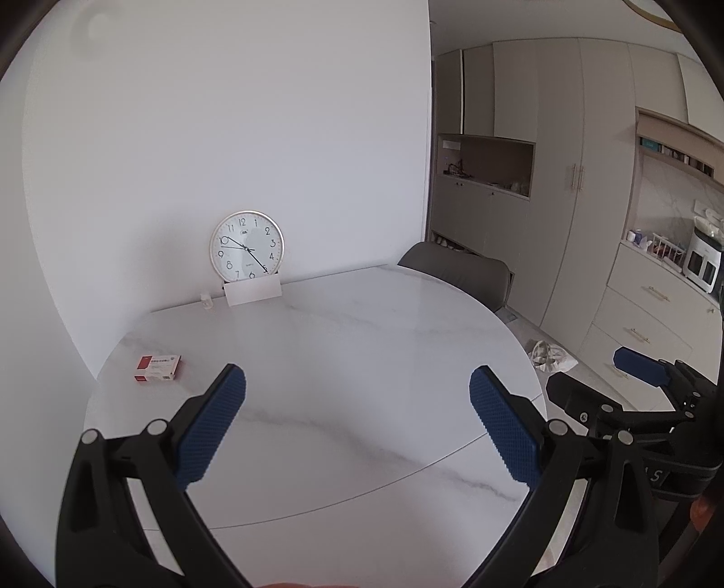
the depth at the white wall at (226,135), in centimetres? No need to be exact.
69
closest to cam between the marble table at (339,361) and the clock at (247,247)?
marble table
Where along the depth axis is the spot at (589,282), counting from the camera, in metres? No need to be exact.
1.38
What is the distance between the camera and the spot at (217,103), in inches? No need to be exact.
25
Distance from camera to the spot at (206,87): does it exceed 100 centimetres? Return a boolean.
false
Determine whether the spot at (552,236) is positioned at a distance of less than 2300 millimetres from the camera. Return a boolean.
true
